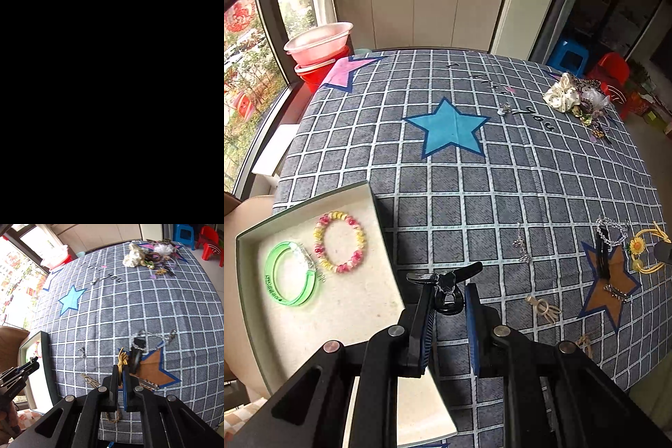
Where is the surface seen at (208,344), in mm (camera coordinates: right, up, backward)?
(238, -17, -180)

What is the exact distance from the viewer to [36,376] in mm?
322

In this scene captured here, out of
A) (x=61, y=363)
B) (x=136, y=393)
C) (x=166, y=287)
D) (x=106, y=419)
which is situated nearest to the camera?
(x=136, y=393)

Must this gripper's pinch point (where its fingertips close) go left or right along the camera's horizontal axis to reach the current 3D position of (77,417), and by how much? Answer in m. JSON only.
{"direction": "left", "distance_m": 0.037}

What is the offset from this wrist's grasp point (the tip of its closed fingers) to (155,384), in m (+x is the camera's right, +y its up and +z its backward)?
(0.086, -0.063, -0.078)

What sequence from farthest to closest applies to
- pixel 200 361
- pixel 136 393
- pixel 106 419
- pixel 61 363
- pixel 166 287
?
pixel 61 363, pixel 166 287, pixel 106 419, pixel 200 361, pixel 136 393

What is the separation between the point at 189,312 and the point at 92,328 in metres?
0.266

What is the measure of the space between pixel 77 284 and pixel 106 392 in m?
0.401

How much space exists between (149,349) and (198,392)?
0.554 ft

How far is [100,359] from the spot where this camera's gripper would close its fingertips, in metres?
0.137

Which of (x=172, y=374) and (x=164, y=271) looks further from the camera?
(x=164, y=271)

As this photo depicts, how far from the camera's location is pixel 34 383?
32.1cm

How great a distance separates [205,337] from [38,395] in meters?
0.600

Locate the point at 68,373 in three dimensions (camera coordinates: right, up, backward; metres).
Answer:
(-0.132, -0.108, -0.281)

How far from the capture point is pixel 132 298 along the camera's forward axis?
0.895 ft

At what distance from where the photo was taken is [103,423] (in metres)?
0.213

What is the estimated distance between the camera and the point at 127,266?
307mm

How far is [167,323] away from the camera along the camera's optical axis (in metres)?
0.228

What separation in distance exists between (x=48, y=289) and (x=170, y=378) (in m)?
0.628

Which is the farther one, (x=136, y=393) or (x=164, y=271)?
(x=164, y=271)

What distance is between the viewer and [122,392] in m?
0.224

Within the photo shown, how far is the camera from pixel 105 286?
1.026ft

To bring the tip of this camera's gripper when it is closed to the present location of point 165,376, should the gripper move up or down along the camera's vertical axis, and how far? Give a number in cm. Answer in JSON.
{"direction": "down", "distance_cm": 4.7}

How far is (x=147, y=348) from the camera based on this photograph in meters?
0.230

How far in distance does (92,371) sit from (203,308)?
1.155 ft

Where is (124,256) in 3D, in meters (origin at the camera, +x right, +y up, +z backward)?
(0.042, 0.319, -0.333)
